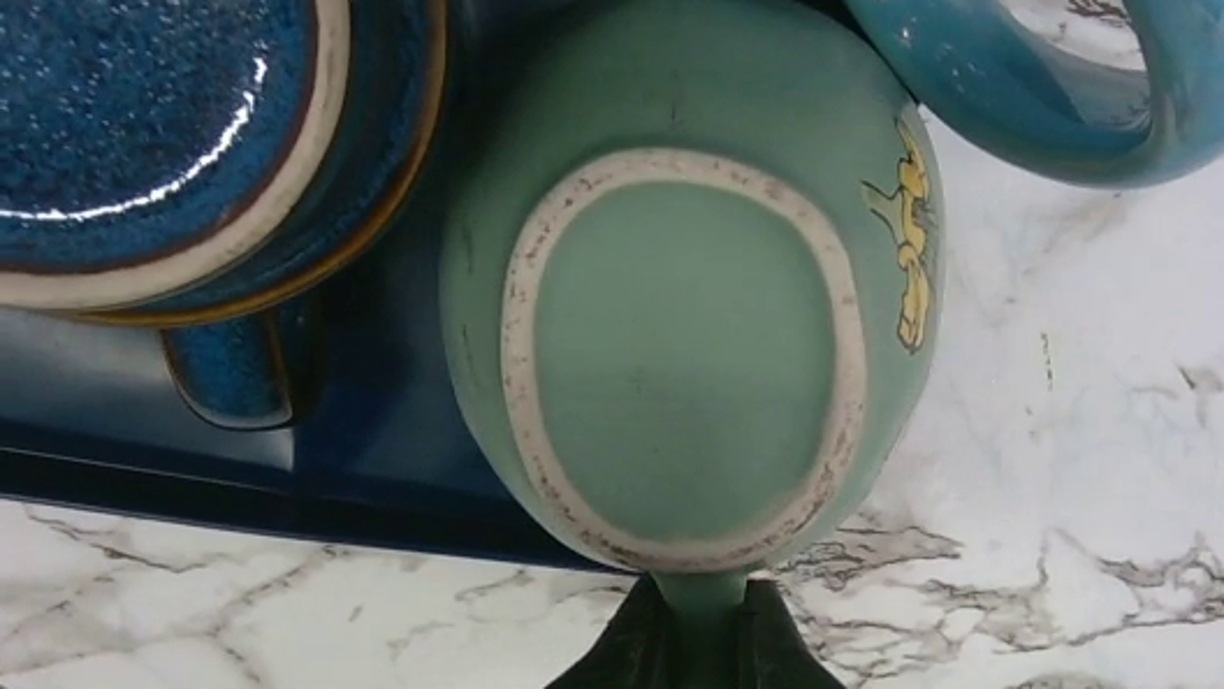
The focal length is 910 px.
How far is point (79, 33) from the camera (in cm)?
6.7
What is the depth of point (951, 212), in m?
0.175
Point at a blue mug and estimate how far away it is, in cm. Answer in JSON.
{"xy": [223, 82], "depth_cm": 7.1}
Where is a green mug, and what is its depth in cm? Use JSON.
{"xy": [691, 277], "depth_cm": 9.7}
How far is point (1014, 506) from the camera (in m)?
0.211
